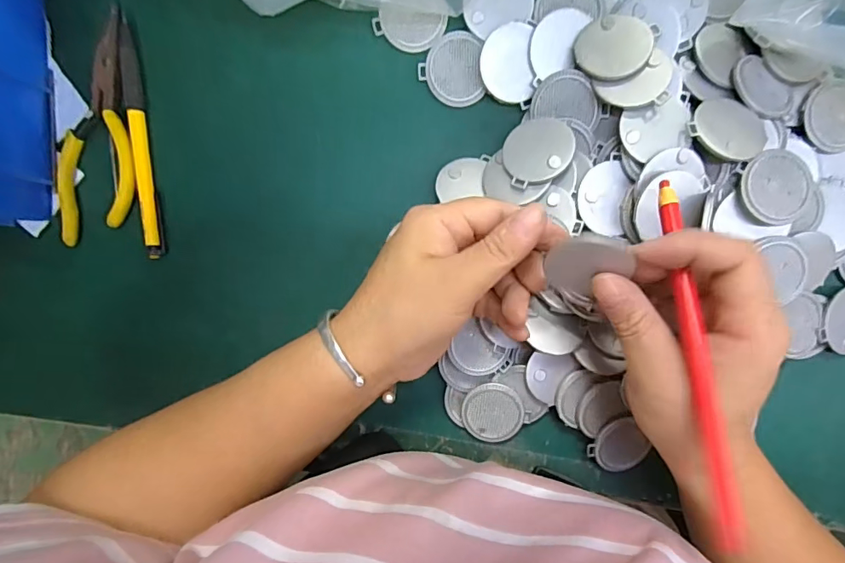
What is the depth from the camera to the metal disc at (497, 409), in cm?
31.3
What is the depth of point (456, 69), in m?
0.288
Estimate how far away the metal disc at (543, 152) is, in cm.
27.8
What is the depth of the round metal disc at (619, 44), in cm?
26.8
